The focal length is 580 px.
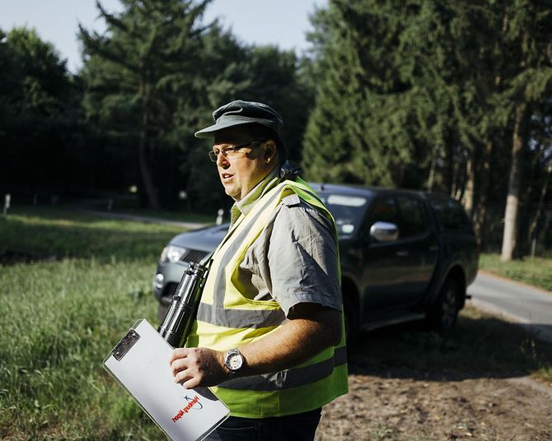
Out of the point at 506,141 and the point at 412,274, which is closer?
the point at 412,274

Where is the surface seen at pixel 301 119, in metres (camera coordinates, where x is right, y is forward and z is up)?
(1.80, 41.69, 7.23)

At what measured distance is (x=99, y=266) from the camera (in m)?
9.95

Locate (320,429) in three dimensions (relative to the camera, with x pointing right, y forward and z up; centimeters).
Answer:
(33, 430, -154)

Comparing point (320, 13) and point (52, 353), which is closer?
point (52, 353)

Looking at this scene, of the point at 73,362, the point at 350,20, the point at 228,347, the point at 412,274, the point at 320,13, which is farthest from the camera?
the point at 320,13

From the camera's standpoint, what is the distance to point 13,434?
139 inches

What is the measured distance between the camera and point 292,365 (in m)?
1.77

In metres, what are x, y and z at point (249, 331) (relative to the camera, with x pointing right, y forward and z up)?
(-0.09, 1.89, -0.36)

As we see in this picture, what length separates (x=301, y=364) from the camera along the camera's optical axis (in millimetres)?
1959

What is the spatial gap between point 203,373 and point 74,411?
2.60 metres

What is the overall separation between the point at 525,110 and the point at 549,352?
35.4ft

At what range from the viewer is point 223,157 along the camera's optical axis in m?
2.10

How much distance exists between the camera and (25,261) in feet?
37.1

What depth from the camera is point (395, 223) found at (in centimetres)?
679

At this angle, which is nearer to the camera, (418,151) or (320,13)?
(418,151)

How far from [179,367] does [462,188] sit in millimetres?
28959

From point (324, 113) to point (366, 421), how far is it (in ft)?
88.9

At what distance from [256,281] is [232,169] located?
441 mm

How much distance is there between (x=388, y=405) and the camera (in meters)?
4.84

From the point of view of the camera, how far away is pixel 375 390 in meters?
5.20

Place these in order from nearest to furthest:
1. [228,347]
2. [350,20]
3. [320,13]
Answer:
[228,347]
[350,20]
[320,13]

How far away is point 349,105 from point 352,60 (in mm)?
3331
